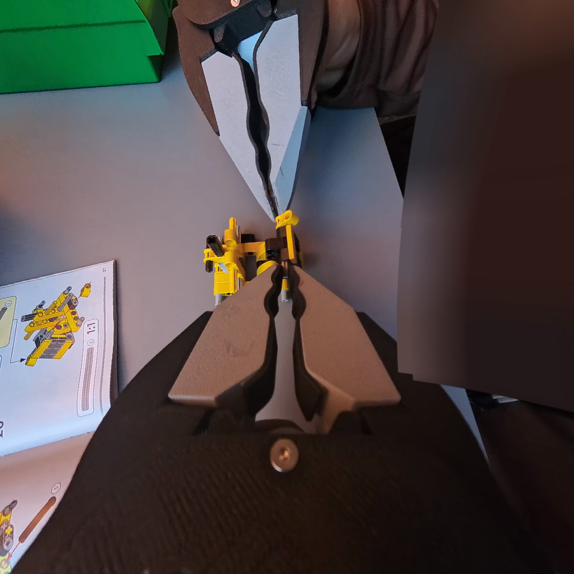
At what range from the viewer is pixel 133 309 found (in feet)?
0.595

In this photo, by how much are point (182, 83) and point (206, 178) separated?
0.428 ft

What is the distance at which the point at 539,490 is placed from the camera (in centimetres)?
15.9

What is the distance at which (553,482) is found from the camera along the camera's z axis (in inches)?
6.05

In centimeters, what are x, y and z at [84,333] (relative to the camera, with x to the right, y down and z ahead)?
(-14.6, 3.3, 17.3)

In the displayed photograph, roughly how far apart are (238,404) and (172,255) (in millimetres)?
161

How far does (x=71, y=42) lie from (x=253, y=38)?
0.200 metres

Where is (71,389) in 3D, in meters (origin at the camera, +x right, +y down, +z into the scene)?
(-0.143, 0.068, 0.160)

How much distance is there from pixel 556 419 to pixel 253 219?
25.2cm

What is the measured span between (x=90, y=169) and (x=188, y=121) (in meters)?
0.103

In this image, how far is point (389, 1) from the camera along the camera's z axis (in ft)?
0.595

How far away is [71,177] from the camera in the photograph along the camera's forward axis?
22.1 centimetres

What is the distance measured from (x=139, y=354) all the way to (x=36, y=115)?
279mm

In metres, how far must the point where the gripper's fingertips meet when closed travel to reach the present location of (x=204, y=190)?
0.119

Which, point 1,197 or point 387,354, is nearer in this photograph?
point 387,354

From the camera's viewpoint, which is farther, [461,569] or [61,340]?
[61,340]

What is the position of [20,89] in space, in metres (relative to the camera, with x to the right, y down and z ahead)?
(-0.279, -0.207, 0.252)

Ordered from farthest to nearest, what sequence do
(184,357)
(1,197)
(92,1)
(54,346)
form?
(1,197) > (92,1) > (54,346) > (184,357)

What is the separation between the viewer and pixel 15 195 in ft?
0.706

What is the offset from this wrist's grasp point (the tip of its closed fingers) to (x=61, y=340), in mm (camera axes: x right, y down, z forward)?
(-160, 53, 19)

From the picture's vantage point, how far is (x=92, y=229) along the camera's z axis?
203 millimetres

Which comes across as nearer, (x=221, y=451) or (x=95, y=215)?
(x=221, y=451)

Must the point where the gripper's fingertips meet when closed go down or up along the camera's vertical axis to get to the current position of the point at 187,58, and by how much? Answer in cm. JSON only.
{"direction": "up", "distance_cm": 12.5}

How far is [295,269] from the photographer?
0.406 feet

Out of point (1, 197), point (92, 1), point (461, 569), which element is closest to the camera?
point (461, 569)

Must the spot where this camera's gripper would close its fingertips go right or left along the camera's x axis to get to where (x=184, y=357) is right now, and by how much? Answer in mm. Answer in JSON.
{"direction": "left", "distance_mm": 32}

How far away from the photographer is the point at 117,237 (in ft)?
0.658
